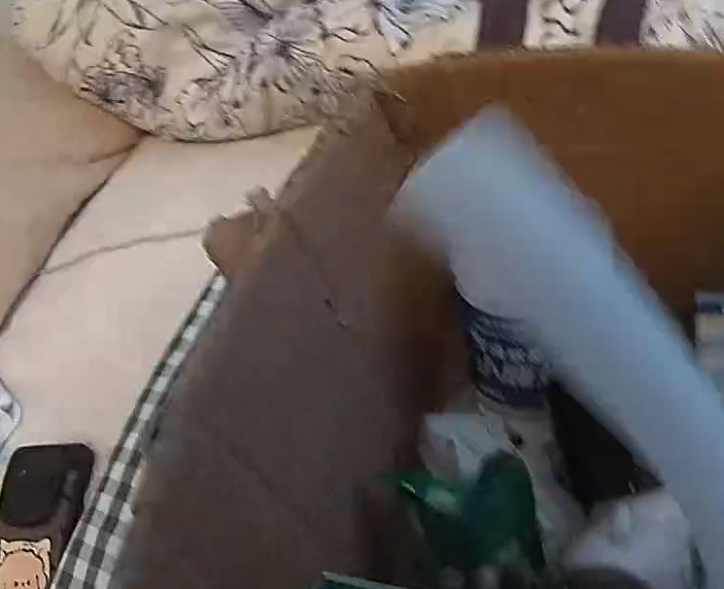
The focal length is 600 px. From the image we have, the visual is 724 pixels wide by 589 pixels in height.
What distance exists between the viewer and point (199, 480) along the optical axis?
13.7 centimetres

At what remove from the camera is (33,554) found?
1.002 feet

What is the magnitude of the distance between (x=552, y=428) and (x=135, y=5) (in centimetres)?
57.2

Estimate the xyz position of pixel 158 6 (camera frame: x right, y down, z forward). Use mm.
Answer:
(-212, -299, 535)

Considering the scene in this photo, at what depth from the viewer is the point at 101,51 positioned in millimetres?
557

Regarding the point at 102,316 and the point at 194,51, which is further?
the point at 194,51

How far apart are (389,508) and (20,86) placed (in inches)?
26.23

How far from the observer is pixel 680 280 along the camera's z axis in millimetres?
252

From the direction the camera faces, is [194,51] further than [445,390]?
Yes

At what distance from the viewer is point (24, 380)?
0.435 metres

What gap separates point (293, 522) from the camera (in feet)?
0.559

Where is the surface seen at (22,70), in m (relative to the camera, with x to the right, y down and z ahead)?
(-0.414, -0.293, 0.609)

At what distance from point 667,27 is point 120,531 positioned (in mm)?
474

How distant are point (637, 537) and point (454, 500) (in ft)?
0.210

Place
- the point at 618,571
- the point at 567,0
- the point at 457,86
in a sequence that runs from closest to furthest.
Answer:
the point at 618,571
the point at 457,86
the point at 567,0

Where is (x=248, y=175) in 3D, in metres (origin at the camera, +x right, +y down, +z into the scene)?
(-0.099, -0.105, 0.506)

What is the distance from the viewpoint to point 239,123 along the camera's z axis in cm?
53.5

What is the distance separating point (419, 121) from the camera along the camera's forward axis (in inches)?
9.21

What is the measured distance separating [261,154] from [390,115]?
31.6 centimetres

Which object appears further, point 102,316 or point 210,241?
point 102,316

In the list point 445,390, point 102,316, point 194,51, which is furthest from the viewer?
point 194,51

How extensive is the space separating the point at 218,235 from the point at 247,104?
0.367m

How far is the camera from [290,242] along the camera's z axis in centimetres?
18.2
